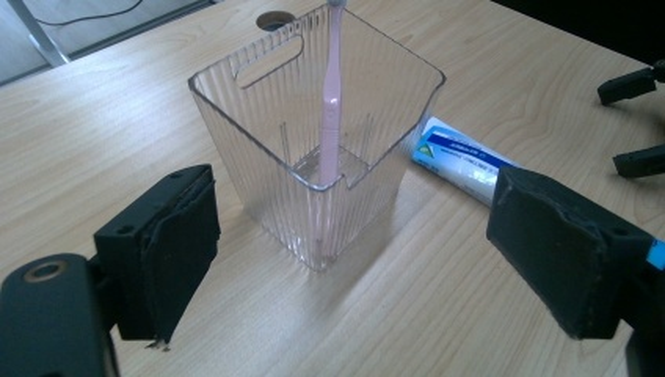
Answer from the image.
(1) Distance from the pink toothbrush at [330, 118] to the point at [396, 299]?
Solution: 12.5 cm
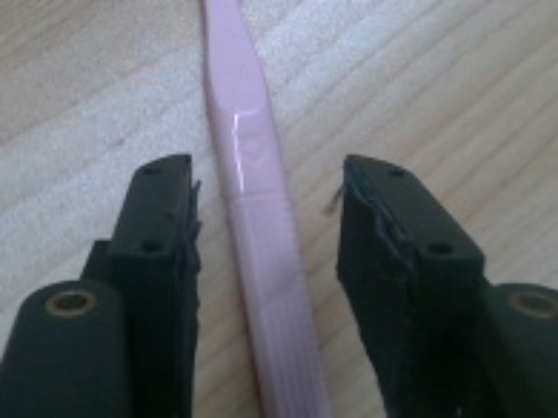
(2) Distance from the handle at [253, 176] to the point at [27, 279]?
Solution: 5.1 cm
